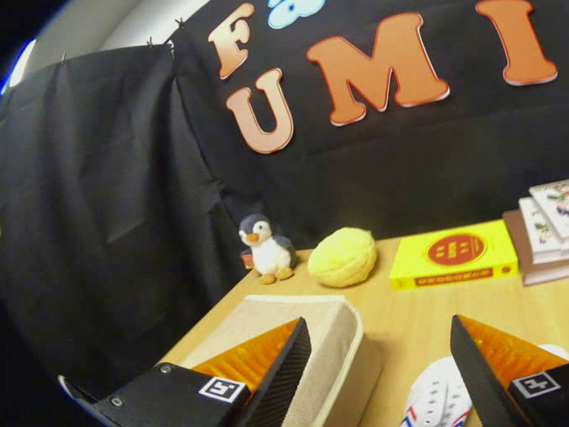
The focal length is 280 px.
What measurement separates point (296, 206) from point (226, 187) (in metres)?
0.377

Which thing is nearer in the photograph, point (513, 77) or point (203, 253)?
point (513, 77)

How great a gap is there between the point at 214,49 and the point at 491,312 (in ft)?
4.506

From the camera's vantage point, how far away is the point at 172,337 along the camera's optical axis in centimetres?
104.4

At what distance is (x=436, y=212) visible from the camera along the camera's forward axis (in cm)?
72.3

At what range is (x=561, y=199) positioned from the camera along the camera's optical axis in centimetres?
37.2

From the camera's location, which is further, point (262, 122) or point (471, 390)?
point (262, 122)

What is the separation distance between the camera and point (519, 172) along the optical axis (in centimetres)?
52.3

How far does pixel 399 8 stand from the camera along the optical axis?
20.60 inches

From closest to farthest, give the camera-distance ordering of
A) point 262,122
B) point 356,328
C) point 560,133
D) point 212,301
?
1. point 356,328
2. point 560,133
3. point 262,122
4. point 212,301

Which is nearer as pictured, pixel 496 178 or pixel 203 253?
pixel 496 178

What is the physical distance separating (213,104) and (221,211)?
53.8cm

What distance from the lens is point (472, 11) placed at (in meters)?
0.409

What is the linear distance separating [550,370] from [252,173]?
112.5 centimetres

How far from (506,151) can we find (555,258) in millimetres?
389

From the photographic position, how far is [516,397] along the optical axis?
0.143ft

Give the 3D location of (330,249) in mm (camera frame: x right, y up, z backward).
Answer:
(100, -93, -608)

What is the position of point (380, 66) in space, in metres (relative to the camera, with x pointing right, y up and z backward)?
(0.234, 0.476, -0.640)

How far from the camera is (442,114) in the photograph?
600 millimetres

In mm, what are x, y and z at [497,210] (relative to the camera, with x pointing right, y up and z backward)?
(582, 9, -601)

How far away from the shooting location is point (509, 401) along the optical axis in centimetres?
4.5

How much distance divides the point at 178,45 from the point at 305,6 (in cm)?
80.0

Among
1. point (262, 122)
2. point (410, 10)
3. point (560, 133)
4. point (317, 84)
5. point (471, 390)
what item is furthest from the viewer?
point (262, 122)
